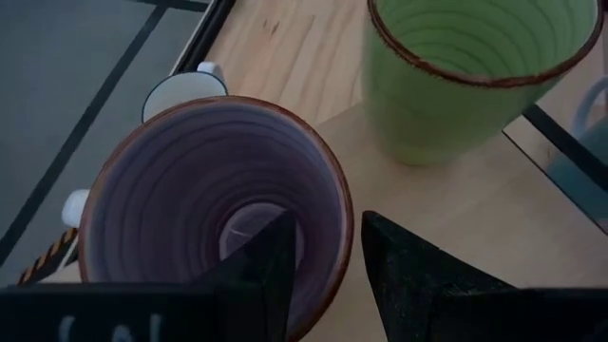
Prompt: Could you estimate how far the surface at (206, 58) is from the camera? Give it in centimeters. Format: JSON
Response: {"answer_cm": 44.8}

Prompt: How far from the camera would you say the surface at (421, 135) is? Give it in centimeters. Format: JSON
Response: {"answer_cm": 15.5}

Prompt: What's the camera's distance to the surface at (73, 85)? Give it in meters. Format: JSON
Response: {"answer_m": 1.674}

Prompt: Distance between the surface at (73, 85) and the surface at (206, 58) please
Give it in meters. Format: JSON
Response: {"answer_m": 1.701}

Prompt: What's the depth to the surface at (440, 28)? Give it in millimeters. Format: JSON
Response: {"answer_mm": 166}

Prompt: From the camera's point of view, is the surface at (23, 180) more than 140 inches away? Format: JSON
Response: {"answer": false}

